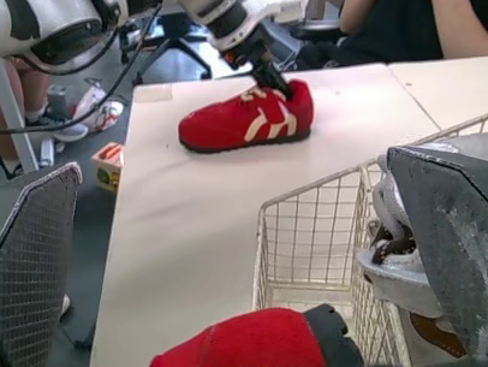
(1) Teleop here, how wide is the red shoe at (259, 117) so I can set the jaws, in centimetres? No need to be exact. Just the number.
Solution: 6
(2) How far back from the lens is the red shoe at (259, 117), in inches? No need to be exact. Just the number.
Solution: 21
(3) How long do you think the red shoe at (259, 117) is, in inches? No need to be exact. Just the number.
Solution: 6
